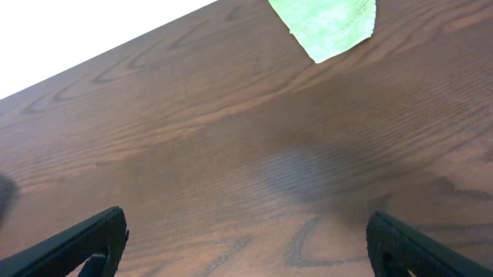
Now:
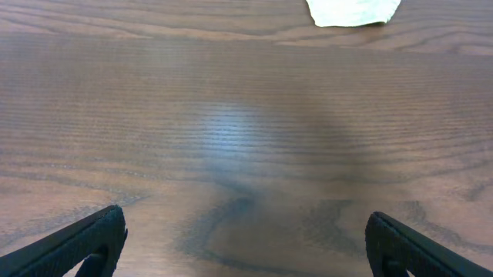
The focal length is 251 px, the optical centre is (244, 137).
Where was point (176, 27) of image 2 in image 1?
[218, 110]
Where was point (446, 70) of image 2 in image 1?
[436, 55]
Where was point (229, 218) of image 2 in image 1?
[309, 235]
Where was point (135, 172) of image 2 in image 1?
[237, 224]
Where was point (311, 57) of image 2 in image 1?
[322, 92]
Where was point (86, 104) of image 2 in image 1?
[188, 189]
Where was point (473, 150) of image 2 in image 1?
[480, 117]
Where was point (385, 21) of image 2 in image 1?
[370, 36]
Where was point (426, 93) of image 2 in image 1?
[424, 83]
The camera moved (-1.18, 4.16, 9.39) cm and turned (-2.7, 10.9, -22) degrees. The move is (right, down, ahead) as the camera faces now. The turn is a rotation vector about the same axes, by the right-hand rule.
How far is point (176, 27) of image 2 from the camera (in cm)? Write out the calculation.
Same point in image 1: (218, 110)
Lens distortion: small
With the camera's turn undone = (218, 110) rotated by (2.7, -10.9, 22) degrees = (184, 80)
Parallax in y = 80 - 27 = 53 px
Pixels from centre = 80 - 137 = -57 px
Depth = (focal length · move down - pixels from centre · move ahead) / parallax = (251 · 4.16 - (-57) · 9.39) / 53 = (1044.16 - (-535.23)) / 53 = 1579.39 / 53 = 29.8 cm
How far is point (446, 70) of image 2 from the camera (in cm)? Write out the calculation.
Same point in image 1: (436, 55)
Lens distortion: small
With the camera's turn undone = (436, 55) rotated by (2.7, -10.9, 22) degrees = (387, 114)
Parallax in x = 387 - 446 = -59 px
Pixels from centre = 387 - 244 = 143 px
Depth = (focal length · move right - pixels from centre · move ahead) / parallax = (251 · (-1.18) - 143 · 9.39) / (-59) = (-296.18 - 1342.77) / (-59) = -1638.95 / (-59) = 27.8 cm
